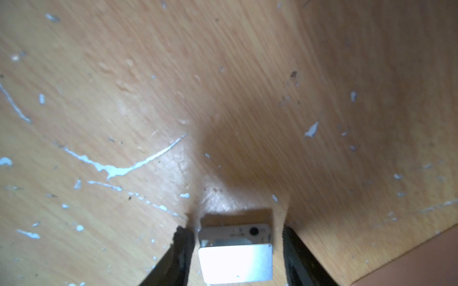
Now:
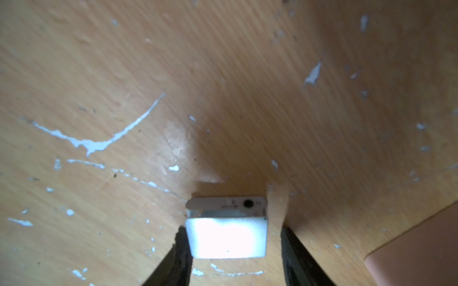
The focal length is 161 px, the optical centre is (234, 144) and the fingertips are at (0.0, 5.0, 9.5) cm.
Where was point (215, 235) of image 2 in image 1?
[224, 260]
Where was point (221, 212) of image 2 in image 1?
[230, 240]
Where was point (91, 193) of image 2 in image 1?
[104, 212]
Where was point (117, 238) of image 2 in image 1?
[120, 255]
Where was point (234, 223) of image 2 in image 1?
[241, 249]
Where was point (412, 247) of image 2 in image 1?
[392, 278]
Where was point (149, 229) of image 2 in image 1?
[153, 248]
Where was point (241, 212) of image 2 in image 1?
[247, 240]
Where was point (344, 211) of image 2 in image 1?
[332, 243]
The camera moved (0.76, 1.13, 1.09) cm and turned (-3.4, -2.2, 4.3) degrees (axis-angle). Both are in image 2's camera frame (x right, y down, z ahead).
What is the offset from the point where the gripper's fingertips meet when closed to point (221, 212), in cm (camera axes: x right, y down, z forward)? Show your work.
Same point in image 1: (230, 240)
Lens distortion: small, but non-square pixels can throw off triangulation
Depth by eye ≈ 7.6 cm
Right of the camera ≈ -0.6 cm
Down from the camera ≈ 3.0 cm
From the fingertips = (right, down, depth) − fingertips = (-0.6, 3.0, 7.6) − (0.0, 5.0, 9.5) = (-0.6, -2.0, -1.9) cm
Between the fingers? no
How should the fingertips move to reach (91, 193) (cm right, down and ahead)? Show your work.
Same point in image 1: (104, 212)
Lens distortion: small
Corrected for the turn = (104, 212) rotated by (3.4, 2.2, -4.3) degrees = (122, 208)
Disparity in x = 122 − 91 = 31 px
Pixels from centre = 122 − 234 = -112 px
Depth = (focal length × move right − pixels from centre × move ahead) / disparity = (161 × 0.76 − (-112) × 1.09) / 31 = (122.36 − (-122.08)) / 31 = 244.44 / 31 = 7.9 cm
Right of the camera ≈ -7.0 cm
Down from the camera ≈ 2.2 cm
From the fingertips = (right, down, depth) − fingertips = (-7.0, 2.2, 7.9) − (0.0, 5.0, 9.5) = (-7.0, -2.8, -1.6) cm
Between the fingers? no
